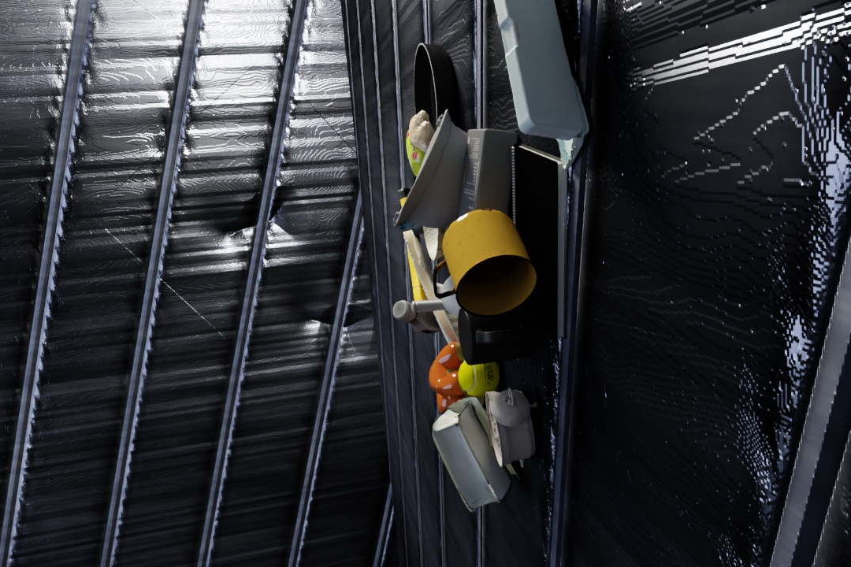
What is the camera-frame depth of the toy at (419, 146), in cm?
123.4
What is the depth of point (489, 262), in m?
0.832
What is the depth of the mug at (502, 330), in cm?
95.1
